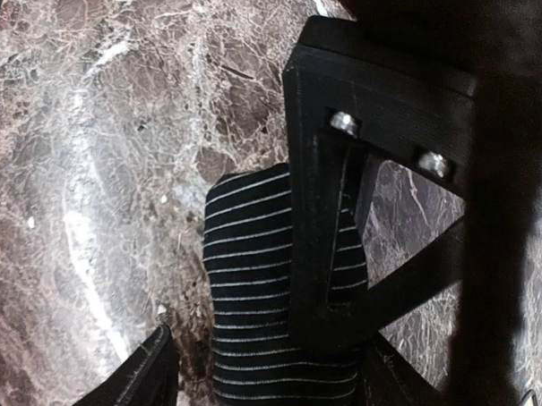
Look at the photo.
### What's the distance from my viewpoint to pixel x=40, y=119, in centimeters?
11.2

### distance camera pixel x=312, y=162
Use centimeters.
6.6

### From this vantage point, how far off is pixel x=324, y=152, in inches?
2.6

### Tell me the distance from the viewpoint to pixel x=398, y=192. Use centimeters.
15.7

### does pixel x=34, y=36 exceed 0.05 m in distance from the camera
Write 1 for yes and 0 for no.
1

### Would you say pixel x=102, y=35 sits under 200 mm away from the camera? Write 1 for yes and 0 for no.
1

